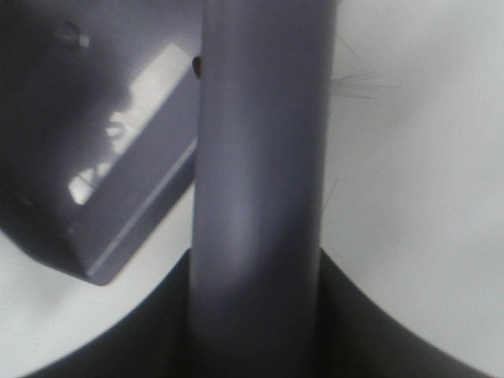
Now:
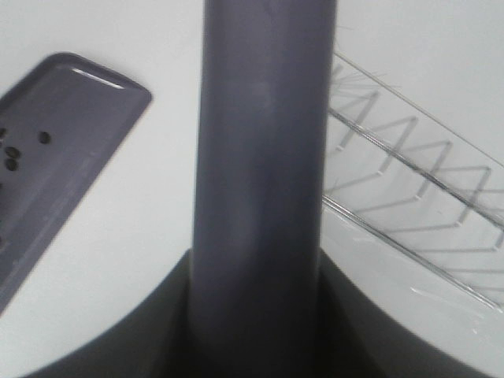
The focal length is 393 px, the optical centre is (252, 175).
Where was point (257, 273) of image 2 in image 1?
moved
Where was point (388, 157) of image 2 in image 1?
out of view
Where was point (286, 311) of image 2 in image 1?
moved
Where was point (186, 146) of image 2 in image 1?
[482, 15]
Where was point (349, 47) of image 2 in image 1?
out of view
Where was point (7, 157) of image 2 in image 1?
out of view
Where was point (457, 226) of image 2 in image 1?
out of view
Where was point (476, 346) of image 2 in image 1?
out of view
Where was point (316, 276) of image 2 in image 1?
on the gripper
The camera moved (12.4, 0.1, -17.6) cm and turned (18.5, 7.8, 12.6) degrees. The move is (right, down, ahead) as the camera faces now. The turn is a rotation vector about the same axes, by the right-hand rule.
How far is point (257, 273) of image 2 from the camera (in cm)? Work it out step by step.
In image 1: it moved, so can't triangulate
Depth by eye ≈ 8.9 cm
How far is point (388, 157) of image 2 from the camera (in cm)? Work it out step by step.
In image 1: out of view, so can't triangulate
Depth by eye ≈ 42.8 cm
